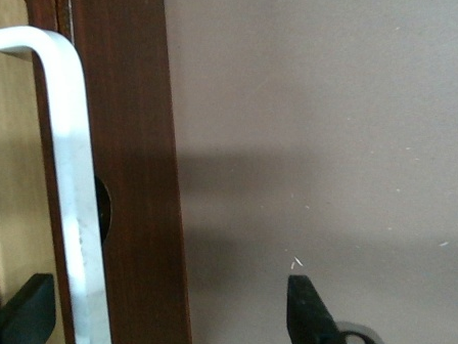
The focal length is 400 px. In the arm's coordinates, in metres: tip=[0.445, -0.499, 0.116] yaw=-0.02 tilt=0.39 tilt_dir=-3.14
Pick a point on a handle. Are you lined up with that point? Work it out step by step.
Handle: at (75, 204)
Where the gripper would land: (249, 216)
Error right in the image ≈ -0.016 m
Error up in the image ≈ 0.047 m
Image right, in the arm's axes = (cos(yaw), sin(yaw)) = (cos(-0.02), sin(-0.02)) = (1.000, -0.020)
Image up, in the arm's axes = (-sin(yaw), cos(yaw)) = (0.020, 1.000)
Move = error right × image right + error up × image up = -0.016 × (1.000, -0.020) + 0.047 × (0.020, 1.000) = (-0.015, 0.047) m
Goal = tip + move = (0.445, -0.499) + (-0.015, 0.047) = (0.430, -0.452) m
Distance to move = √((-0.015)² + 0.047²) = 0.049 m
Lined up (within 0.02 m)? 0.049 ≥ 0.02, so no
